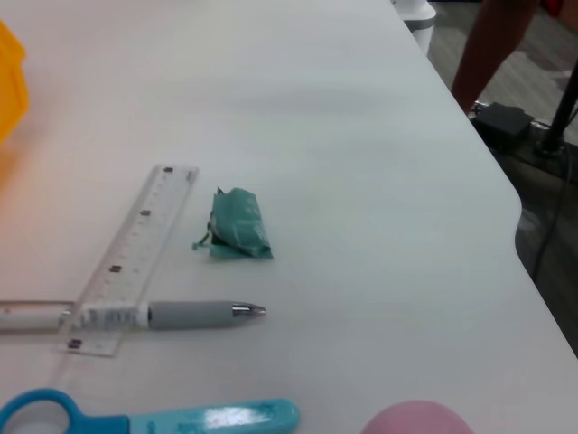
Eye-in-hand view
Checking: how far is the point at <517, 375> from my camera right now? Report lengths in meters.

0.257 m

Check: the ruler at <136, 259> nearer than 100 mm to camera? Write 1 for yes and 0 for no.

0

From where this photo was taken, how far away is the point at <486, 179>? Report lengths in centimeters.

37.2 cm

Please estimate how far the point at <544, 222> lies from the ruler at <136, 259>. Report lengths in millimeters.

1355 mm

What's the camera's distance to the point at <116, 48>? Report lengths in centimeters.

49.8 cm

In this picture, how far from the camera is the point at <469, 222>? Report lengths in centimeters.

33.7 cm

